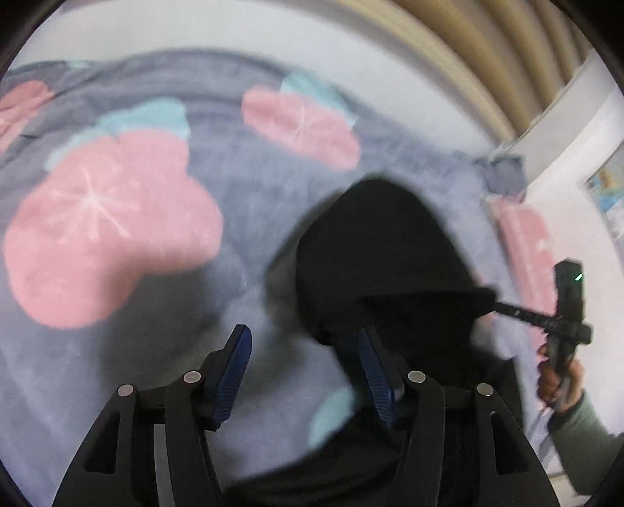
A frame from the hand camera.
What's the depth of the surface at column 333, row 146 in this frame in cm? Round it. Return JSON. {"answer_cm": 35}
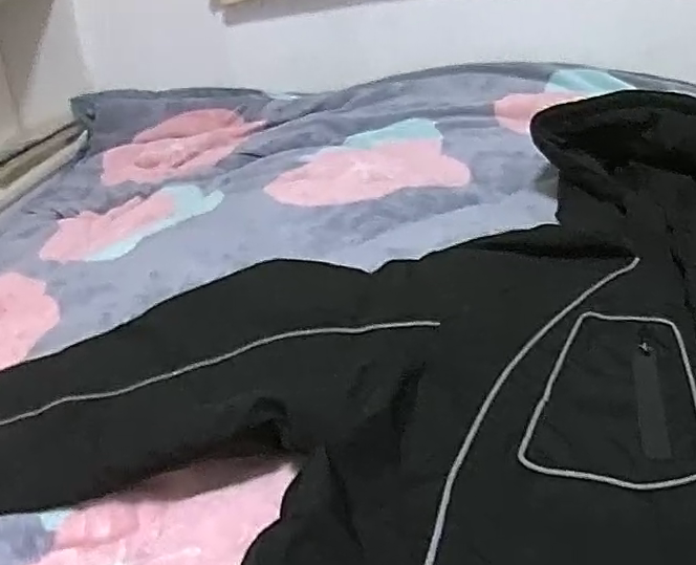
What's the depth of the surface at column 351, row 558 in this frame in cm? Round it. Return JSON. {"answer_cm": 28}
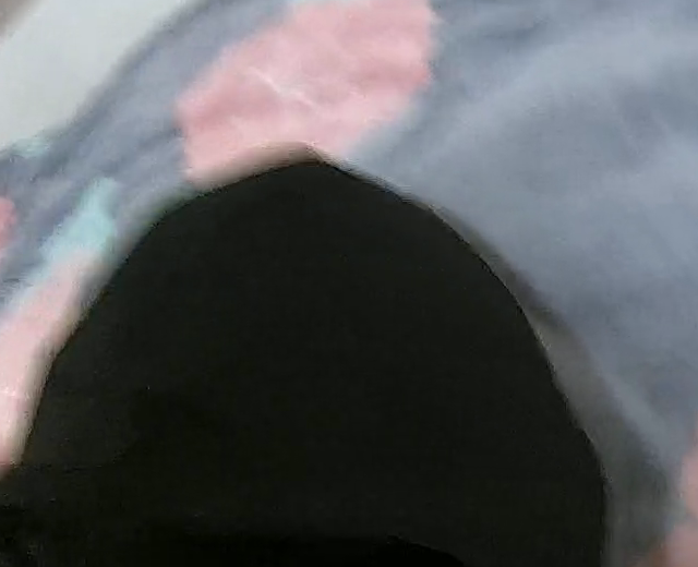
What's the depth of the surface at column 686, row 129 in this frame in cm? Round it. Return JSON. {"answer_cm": 24}
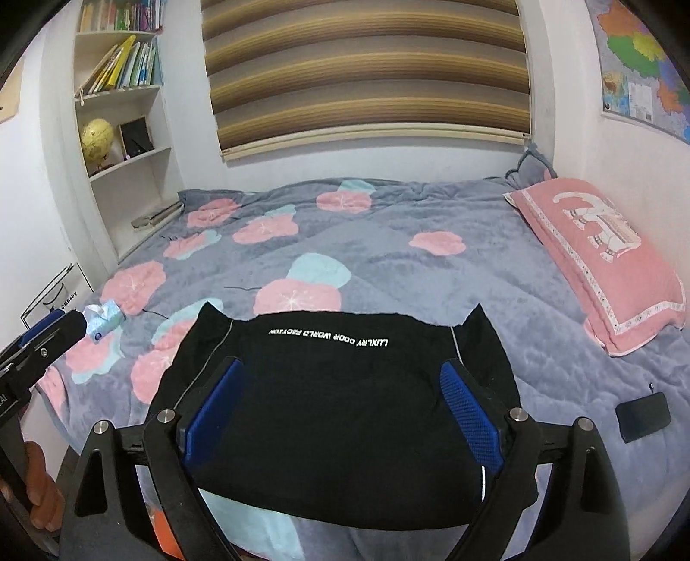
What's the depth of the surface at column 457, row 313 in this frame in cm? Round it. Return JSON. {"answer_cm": 50}
